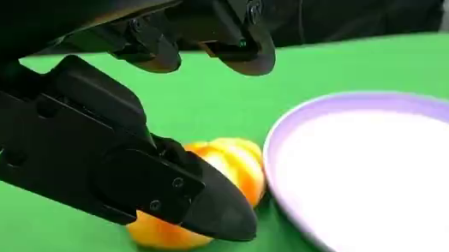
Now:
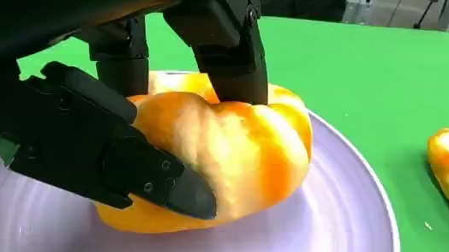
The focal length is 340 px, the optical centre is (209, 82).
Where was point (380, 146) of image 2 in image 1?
out of view
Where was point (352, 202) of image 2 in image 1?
out of view
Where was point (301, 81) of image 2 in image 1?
[445, 92]
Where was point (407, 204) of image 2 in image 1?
out of view
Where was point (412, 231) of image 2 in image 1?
out of view
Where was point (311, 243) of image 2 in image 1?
out of view
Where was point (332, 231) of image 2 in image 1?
out of view
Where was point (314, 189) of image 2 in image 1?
out of view
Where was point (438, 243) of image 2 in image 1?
out of view
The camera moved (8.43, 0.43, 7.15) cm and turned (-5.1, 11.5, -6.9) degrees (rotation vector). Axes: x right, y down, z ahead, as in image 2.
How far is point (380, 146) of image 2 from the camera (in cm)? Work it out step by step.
Same point in image 1: out of view, so can't triangulate
Estimated depth ~ 24.2 cm
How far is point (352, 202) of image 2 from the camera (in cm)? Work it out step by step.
Same point in image 1: out of view, so can't triangulate
Estimated depth ~ 17.3 cm
